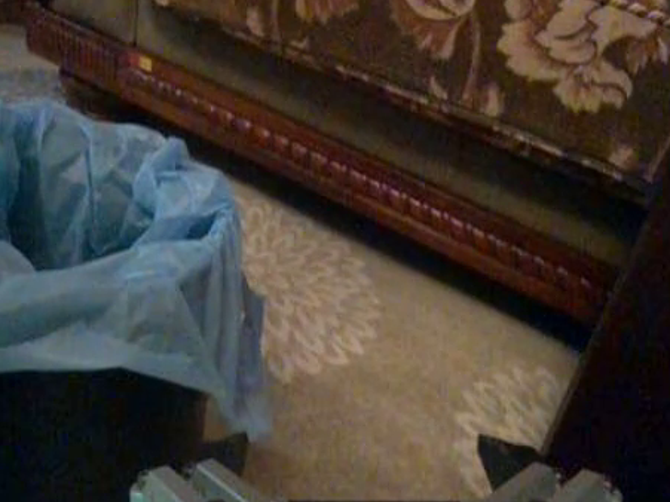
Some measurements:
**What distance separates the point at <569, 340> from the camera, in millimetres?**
935 mm.

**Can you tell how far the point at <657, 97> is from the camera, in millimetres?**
660 mm.

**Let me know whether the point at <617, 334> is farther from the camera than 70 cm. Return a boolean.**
False

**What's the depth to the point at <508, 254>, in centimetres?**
84.8 cm.

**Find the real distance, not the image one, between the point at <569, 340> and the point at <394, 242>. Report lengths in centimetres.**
37.8 cm.

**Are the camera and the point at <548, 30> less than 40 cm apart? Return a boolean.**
False

